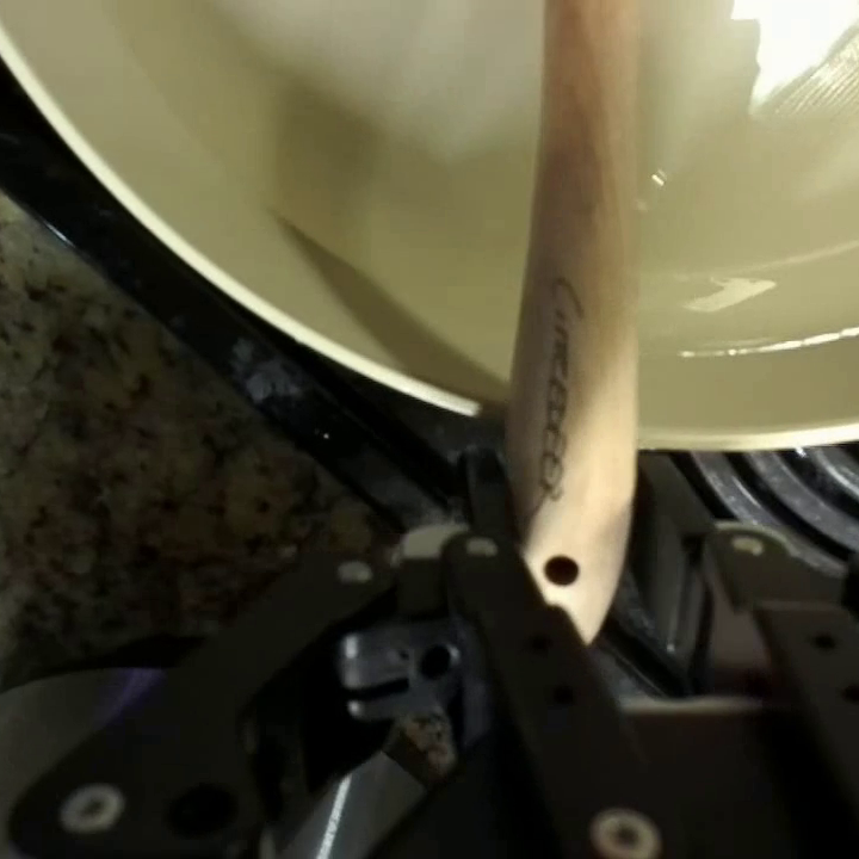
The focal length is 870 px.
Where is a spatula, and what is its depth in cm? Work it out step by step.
Position in the image: (575, 359)
Endpoints: (519, 318), (637, 322)
Apparent span = √((637 - 519)² + (322 - 318)²) = 118 px
Real span ≈ 2.0 cm
Distance = focal length · real span / apparent span = 870 · 2.0 / 118 = 14.7 cm
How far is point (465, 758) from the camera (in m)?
0.09
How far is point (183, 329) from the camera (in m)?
0.23
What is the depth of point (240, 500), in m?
0.32
